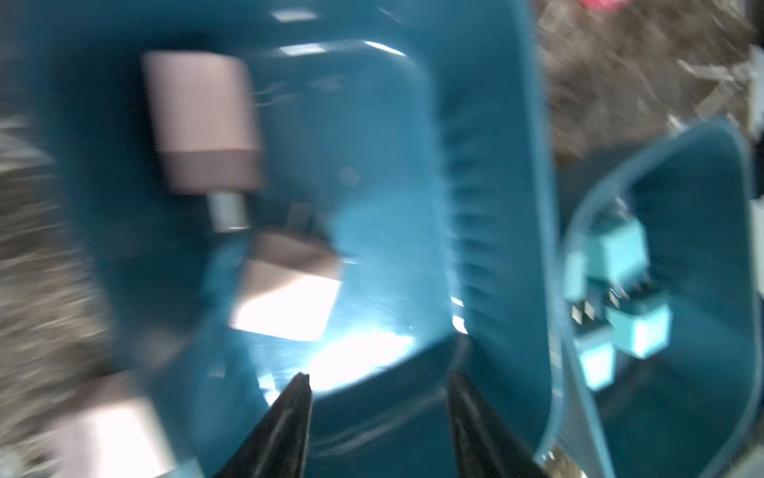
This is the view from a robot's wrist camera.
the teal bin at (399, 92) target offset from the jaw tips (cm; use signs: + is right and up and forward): [+1, +9, +11]
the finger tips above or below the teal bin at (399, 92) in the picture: below
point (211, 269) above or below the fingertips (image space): above
